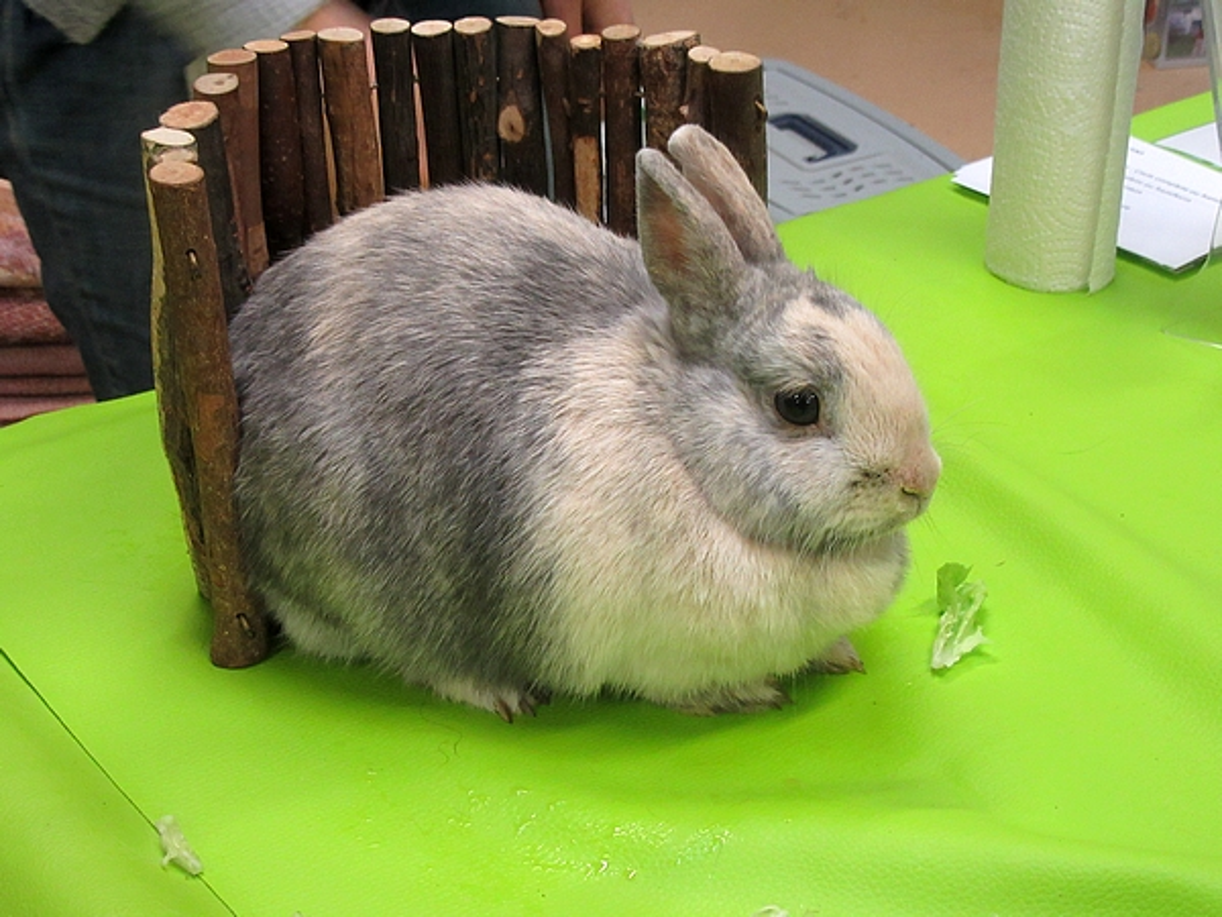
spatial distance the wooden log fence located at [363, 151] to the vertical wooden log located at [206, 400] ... 0.160 meters
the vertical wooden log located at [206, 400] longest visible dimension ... 0.191 meters
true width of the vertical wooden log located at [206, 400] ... 0.019 meters
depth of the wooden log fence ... 0.919 meters
